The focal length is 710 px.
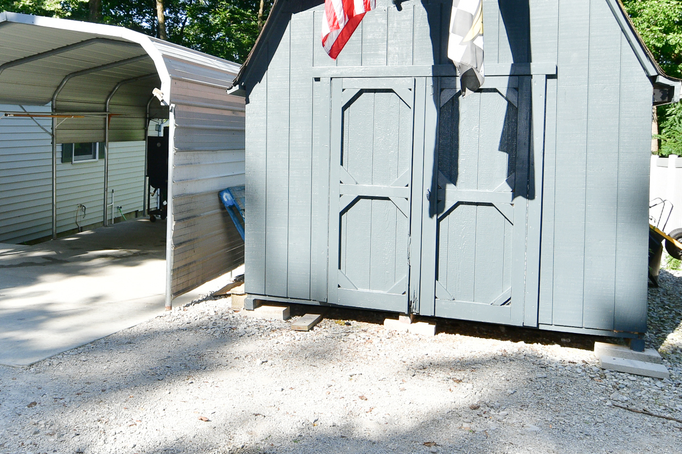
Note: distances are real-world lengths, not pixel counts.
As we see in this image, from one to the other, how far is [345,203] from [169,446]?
284cm

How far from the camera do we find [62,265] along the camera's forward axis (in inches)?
355

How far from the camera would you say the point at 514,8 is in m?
5.70

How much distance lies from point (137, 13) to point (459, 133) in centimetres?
1918

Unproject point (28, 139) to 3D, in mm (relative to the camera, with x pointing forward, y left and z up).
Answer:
(11074, 5141, 1428)

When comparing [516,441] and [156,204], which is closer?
[516,441]

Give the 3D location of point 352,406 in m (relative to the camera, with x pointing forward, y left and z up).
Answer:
(4.66, -0.05, -1.12)

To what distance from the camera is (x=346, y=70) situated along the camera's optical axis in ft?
19.9

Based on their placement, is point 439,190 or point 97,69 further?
point 97,69

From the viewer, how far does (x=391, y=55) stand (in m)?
6.00

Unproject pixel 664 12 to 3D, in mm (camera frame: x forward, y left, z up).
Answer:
(17054, -7259, 4922)

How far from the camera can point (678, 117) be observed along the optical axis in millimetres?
18694

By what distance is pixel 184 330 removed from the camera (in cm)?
622

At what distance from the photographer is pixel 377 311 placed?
22.3 ft

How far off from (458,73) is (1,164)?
25.8ft

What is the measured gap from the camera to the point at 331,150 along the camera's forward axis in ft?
20.4

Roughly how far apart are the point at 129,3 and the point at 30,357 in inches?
758

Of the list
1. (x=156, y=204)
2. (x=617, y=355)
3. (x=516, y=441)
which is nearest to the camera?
(x=516, y=441)

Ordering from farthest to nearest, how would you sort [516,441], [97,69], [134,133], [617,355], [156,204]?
1. [156,204]
2. [134,133]
3. [97,69]
4. [617,355]
5. [516,441]

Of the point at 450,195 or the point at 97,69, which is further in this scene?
the point at 97,69

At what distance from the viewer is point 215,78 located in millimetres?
7855

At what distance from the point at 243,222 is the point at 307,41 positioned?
95.8 inches

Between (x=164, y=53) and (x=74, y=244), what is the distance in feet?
16.6
